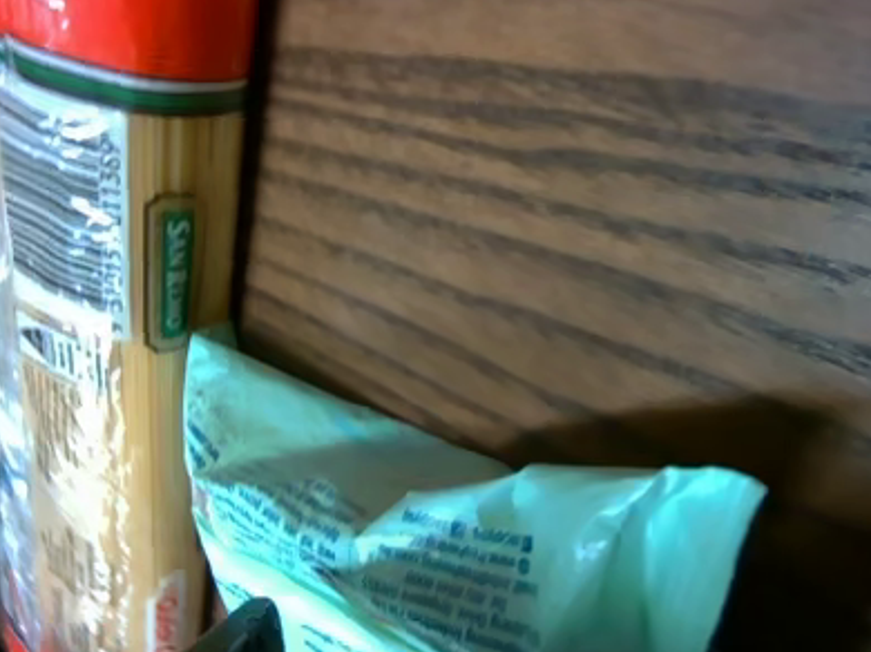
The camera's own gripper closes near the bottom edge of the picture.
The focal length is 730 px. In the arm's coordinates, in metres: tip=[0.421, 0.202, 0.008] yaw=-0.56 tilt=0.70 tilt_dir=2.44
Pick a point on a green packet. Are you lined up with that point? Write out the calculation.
Green packet: pixel (501, 597)
Where the gripper would land if lowered vertically: (469, 639)
Gap right in the picture ≈ 0.005 m
Gap up in the picture ≈ 0.010 m
Picture right, in the arm's axes = (cos(yaw), sin(yaw)) = (cos(-0.56), sin(-0.56)) = (0.847, -0.531)
Picture up, in the arm's axes = (-sin(yaw), cos(yaw)) = (0.531, 0.847)
Move = gap right × picture right + gap up × picture up = 0.005 × (0.847, -0.531) + 0.010 × (0.531, 0.847) = (0.010, 0.006) m
Goal = tip + move = (0.421, 0.202) + (0.010, 0.006) = (0.431, 0.208) m
Distance to move = √(0.010² + 0.006²) = 0.012 m
Lined up (within 0.02 m)? 0.012 < 0.02, so yes
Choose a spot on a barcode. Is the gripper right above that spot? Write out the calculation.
Barcode: pixel (63, 135)
Where the gripper would land if lowered vertically: (469, 639)
Gap right in the picture ≈ -0.077 m
Gap up in the picture ≈ 0.063 m
Picture right, in the arm's axes = (cos(yaw), sin(yaw)) = (cos(-0.56), sin(-0.56)) = (0.847, -0.531)
Picture up, in the arm's axes = (-sin(yaw), cos(yaw)) = (0.531, 0.847)
Move = gap right × picture right + gap up × picture up = -0.077 × (0.847, -0.531) + 0.063 × (0.531, 0.847) = (-0.032, 0.094) m
Goal = tip + move = (0.421, 0.202) + (-0.032, 0.094) = (0.389, 0.296) m
Distance to move = √((-0.032)² + 0.094²) = 0.099 m
Lined up (within 0.02 m)? 0.099 ≥ 0.02, so no
